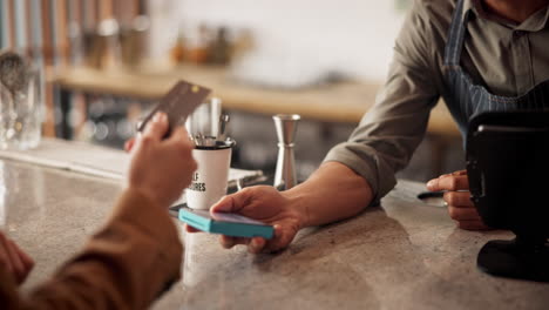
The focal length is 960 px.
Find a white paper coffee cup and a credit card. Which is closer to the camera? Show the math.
White paper coffee cup: at (209, 175), depth ≈ 119.5 cm
Credit card: at (178, 103), depth ≈ 100.4 cm
Depths: 100.4 < 119.5
Answer: credit card
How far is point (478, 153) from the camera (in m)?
1.010
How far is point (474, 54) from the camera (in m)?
1.322
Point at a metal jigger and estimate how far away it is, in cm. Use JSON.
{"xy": [285, 150], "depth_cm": 130.3}
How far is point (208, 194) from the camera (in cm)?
119.9
